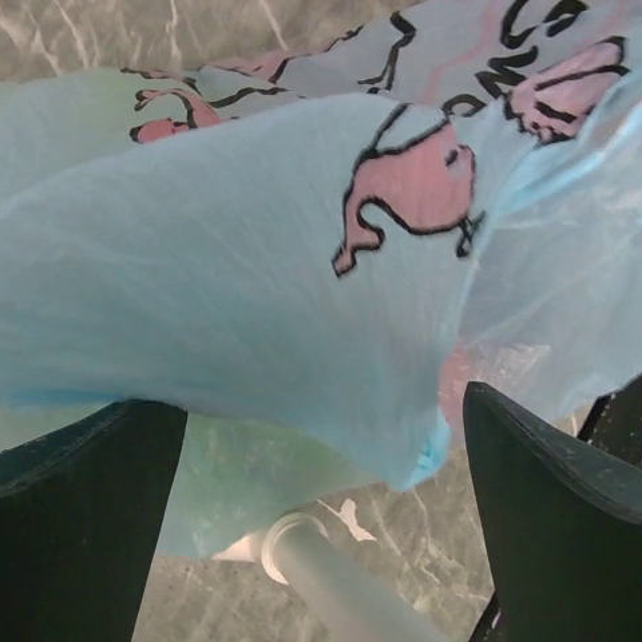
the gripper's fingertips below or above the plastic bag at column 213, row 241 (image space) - below
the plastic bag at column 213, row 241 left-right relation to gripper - left
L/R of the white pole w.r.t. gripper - right
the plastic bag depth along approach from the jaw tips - 1 centimetre
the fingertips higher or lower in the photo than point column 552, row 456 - higher
